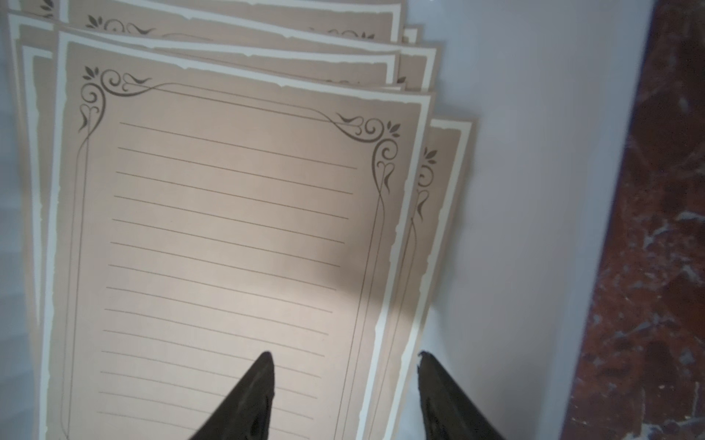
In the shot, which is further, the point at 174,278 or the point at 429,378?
the point at 174,278

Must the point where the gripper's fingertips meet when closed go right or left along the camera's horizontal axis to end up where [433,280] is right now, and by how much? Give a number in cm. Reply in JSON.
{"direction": "right", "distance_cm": 4.6}

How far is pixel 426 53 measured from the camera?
11.7cm

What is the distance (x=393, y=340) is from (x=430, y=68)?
13.1cm

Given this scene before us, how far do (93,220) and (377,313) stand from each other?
16.1 centimetres

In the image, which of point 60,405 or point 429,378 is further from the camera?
point 60,405

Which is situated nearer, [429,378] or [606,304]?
[429,378]

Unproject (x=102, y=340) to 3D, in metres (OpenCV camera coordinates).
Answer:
(-0.138, 0.064, 0.141)

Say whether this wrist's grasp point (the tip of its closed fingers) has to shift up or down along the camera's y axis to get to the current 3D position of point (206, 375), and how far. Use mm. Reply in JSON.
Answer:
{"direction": "down", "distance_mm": 32}

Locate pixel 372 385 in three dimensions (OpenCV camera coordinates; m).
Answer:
(0.016, 0.086, 0.138)

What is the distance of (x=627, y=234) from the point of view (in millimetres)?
132

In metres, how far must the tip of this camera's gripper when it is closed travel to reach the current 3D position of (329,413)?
0.070

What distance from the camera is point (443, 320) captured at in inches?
5.19

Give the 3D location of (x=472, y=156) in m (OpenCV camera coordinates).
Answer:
(0.063, -0.030, 0.122)

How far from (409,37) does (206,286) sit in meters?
0.157

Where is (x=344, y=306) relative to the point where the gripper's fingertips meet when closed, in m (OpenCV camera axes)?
(-0.001, -0.007, 0.039)

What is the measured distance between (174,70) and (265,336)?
0.137 metres

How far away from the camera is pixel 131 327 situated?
0.140 meters

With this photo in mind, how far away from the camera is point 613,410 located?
0.469 feet

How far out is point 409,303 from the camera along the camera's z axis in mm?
132

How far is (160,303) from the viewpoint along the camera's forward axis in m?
0.138

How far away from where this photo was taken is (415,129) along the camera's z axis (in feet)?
0.401

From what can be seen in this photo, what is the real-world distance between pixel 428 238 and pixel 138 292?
0.527 ft

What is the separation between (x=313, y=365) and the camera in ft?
0.456

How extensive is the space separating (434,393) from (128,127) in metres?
0.176
